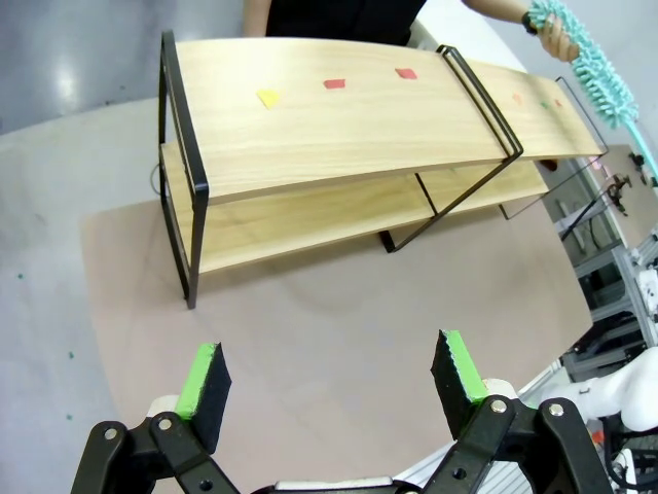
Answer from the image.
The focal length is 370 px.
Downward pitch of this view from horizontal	59 degrees
